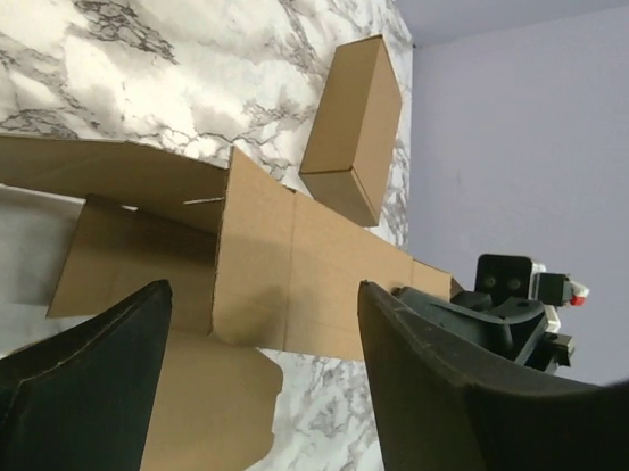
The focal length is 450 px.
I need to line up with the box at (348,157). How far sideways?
Right: 6.6 cm
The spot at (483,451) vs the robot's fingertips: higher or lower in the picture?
Lower
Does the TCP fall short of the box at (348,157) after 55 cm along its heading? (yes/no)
No
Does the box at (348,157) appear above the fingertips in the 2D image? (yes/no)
Yes
